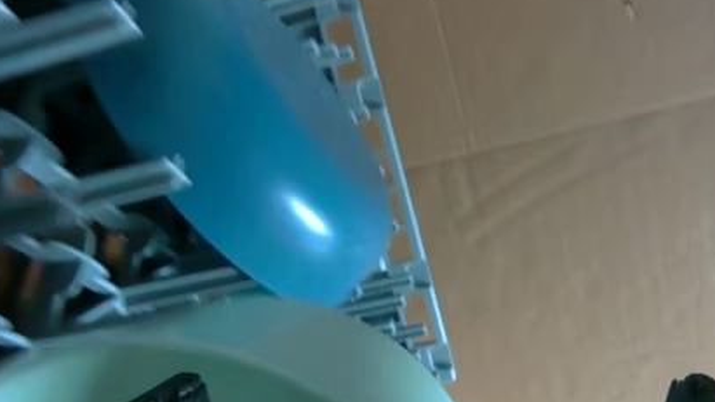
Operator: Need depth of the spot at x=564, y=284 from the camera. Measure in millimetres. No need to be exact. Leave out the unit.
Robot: 647
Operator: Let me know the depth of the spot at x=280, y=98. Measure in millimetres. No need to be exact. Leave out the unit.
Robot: 246
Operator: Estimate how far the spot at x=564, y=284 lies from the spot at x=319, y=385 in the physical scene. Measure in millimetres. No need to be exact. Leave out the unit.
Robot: 524
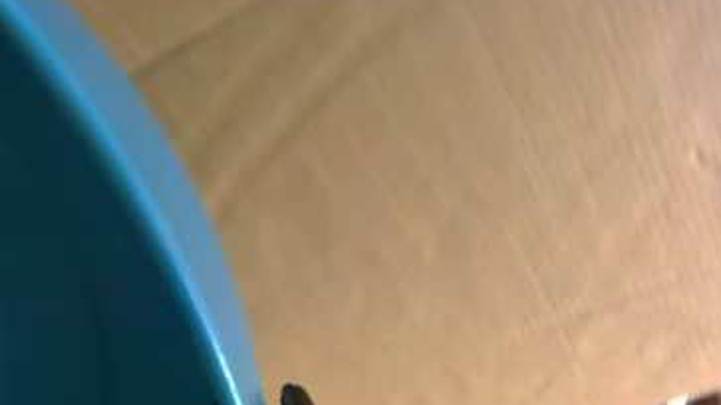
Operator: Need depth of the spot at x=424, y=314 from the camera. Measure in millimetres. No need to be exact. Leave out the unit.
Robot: 453
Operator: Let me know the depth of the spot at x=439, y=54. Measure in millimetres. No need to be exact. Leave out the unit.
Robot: 360
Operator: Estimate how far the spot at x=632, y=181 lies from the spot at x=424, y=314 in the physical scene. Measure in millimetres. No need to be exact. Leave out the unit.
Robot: 152
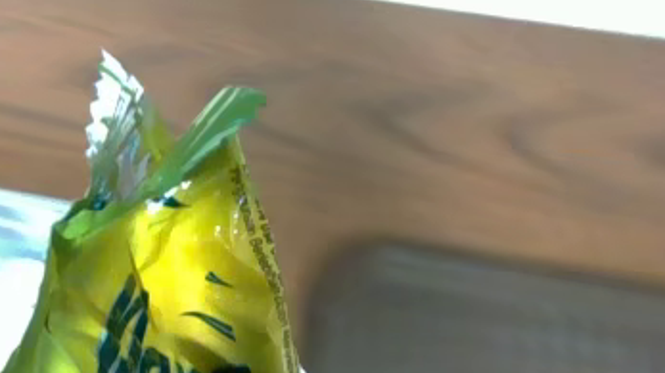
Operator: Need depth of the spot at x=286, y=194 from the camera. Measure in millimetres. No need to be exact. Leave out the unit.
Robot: 401
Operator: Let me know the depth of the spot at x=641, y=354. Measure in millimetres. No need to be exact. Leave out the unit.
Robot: 391
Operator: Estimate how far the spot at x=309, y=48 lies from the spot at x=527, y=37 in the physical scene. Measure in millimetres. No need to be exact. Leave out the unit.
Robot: 162
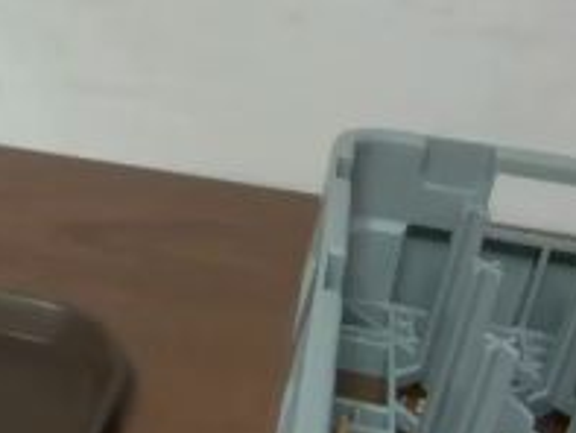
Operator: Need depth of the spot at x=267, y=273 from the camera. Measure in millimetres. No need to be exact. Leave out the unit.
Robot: 521
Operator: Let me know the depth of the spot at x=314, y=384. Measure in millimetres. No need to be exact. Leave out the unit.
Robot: 251
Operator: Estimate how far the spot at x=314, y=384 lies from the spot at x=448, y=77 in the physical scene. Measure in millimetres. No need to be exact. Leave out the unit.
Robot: 370
